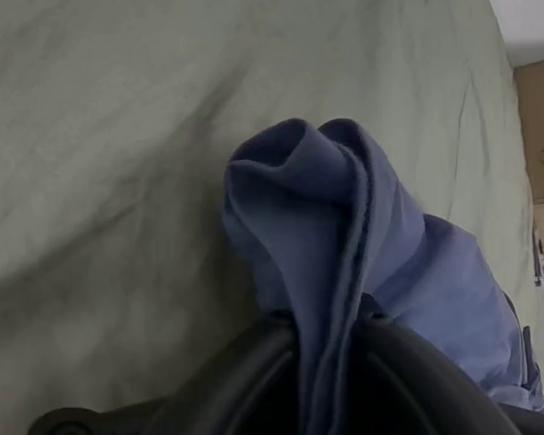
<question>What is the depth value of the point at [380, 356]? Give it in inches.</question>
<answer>3.1</answer>
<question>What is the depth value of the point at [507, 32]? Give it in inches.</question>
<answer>36.3</answer>
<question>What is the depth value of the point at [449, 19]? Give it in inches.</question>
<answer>13.2</answer>
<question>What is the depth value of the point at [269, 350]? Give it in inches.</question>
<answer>3.4</answer>
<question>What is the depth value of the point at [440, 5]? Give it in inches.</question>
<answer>12.2</answer>
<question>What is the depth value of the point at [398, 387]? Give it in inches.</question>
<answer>2.8</answer>
